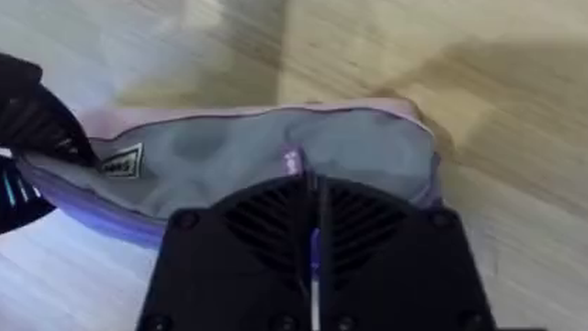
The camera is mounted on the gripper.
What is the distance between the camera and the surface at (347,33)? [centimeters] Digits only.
27.7
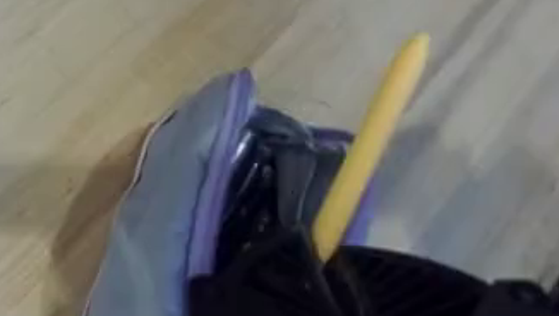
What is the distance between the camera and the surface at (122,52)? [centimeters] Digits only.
32.9
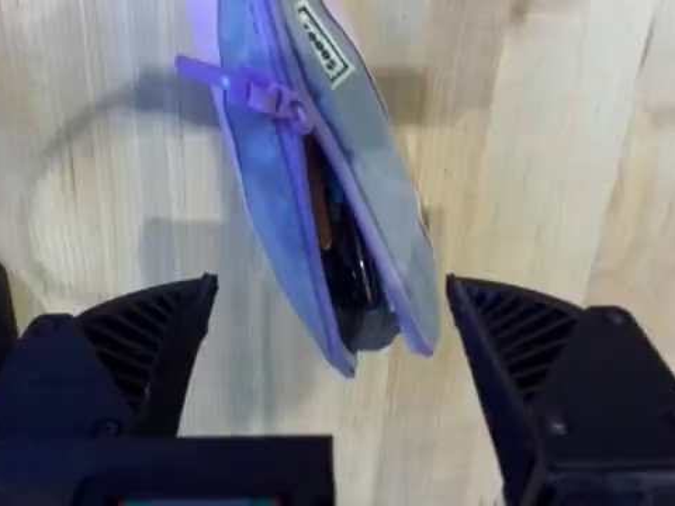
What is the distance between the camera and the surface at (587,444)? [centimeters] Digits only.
10.6
